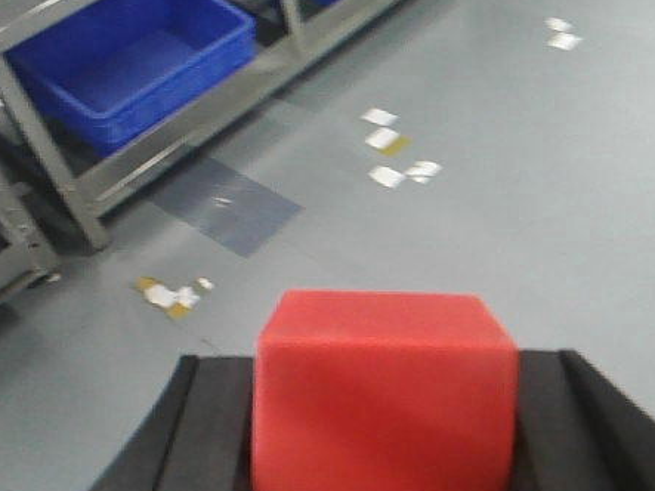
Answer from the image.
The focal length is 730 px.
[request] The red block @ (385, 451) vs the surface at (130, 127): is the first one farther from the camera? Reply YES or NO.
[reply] NO
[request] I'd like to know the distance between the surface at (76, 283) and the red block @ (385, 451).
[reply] ~154.7 centimetres
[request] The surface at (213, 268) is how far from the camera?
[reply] ~150.8 centimetres
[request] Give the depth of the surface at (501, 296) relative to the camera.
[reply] ~132.6 centimetres
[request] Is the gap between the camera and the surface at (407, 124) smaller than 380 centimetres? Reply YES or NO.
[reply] YES
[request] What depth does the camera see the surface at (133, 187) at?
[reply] ~156.8 centimetres
